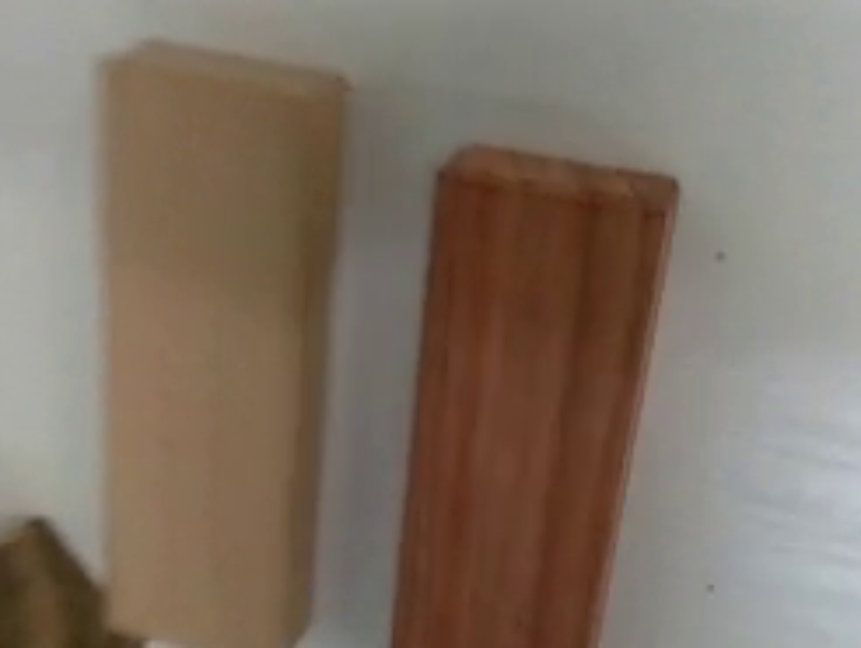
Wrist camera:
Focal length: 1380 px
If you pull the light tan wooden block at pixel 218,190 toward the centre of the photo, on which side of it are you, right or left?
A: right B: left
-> A
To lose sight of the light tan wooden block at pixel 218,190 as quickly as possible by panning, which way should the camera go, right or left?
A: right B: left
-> A
